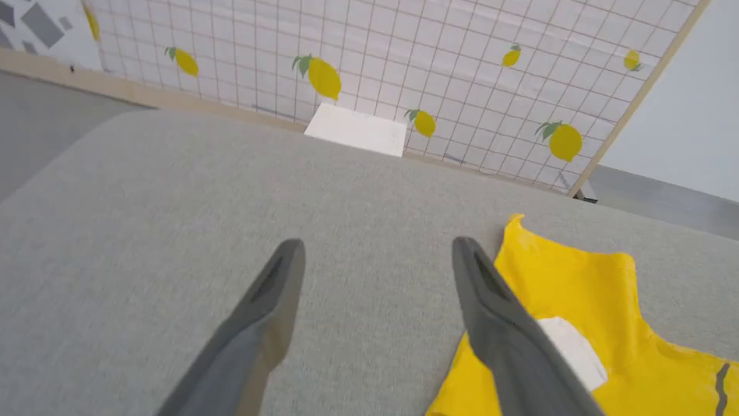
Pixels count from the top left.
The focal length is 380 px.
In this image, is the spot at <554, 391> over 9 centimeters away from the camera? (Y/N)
N
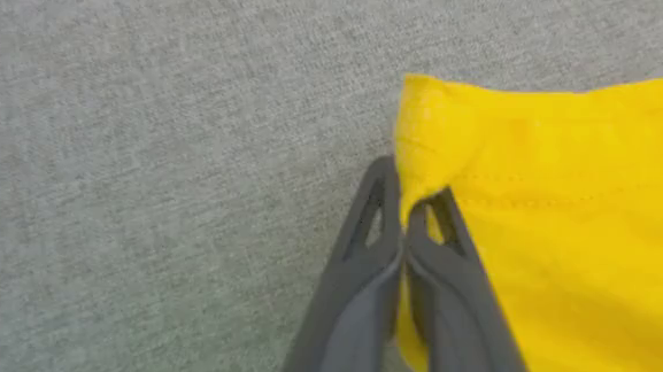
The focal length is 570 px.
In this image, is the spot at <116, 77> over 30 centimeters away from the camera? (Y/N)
N
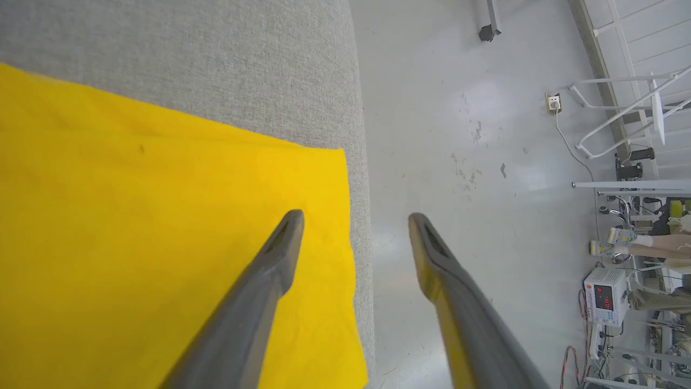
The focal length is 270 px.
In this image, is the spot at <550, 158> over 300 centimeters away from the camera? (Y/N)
N
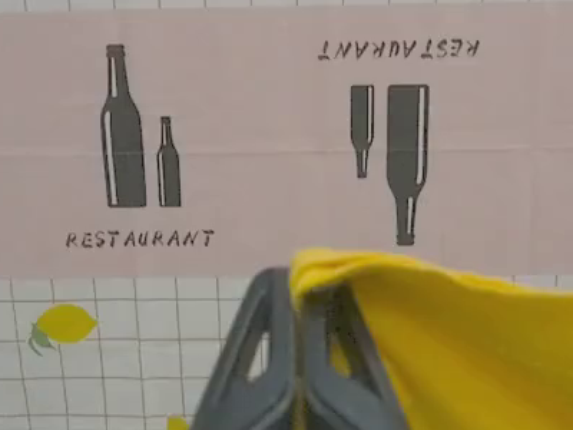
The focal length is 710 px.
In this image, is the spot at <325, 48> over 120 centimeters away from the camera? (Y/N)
N
